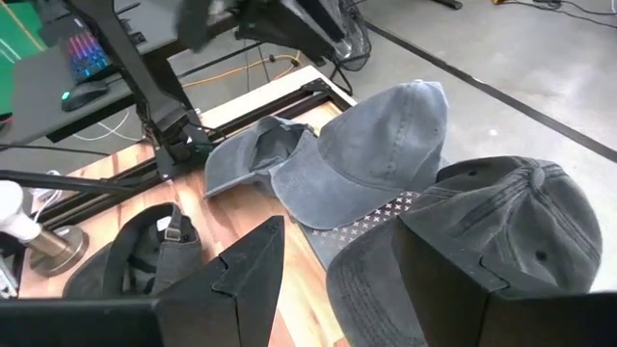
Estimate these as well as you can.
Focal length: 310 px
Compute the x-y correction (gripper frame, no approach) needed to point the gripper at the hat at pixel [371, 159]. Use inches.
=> The gripper should go 2.2 in right and 2.3 in down.
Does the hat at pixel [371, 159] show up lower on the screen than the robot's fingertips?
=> No.
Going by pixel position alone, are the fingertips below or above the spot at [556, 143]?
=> The fingertips appear below the spot at [556, 143] in the picture.
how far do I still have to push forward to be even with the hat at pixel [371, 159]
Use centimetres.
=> Roughly 25.4 cm ahead of the tips.
